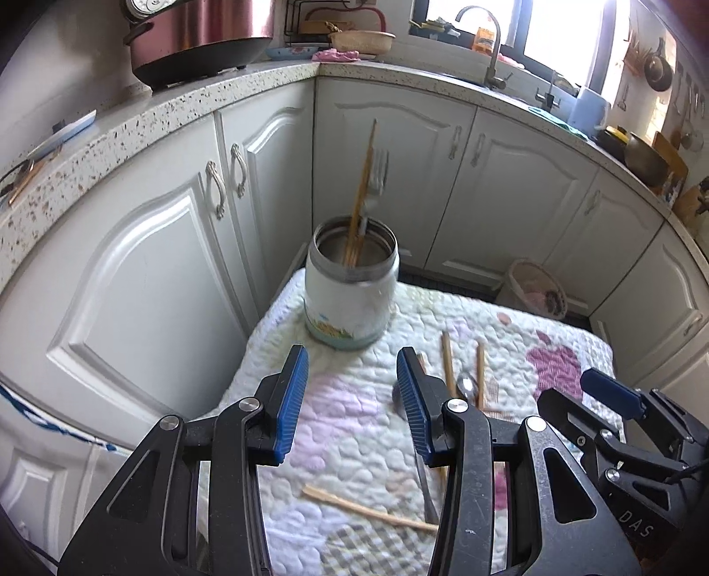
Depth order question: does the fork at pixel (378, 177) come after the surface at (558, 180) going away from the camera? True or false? False
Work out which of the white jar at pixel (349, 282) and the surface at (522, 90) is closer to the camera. The white jar at pixel (349, 282)
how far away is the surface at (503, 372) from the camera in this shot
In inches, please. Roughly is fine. Around 12 in
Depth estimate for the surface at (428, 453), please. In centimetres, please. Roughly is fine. Around 7 cm
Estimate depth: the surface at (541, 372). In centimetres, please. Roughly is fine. Around 31 cm
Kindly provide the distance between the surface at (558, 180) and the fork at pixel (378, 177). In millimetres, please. Around 746 mm
